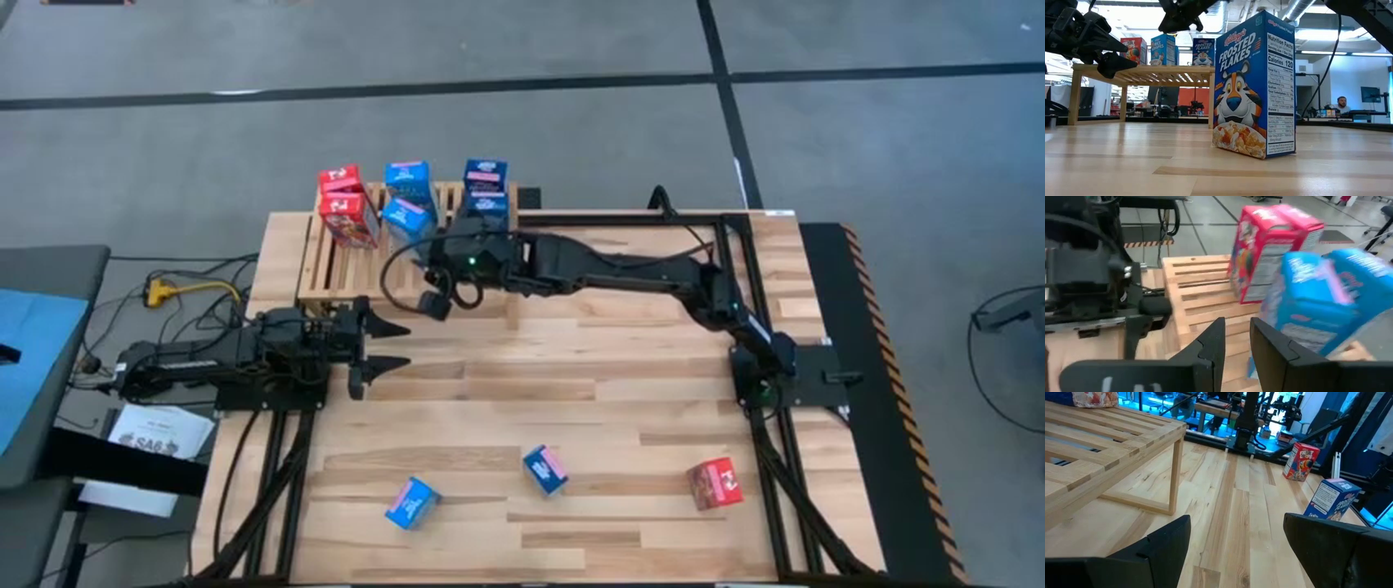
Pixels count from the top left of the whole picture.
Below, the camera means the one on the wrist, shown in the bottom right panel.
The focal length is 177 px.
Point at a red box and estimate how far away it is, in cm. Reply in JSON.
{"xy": [1300, 461], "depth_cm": 60.9}
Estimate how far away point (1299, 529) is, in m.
0.087
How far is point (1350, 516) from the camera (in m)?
0.508
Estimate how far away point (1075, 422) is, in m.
0.170
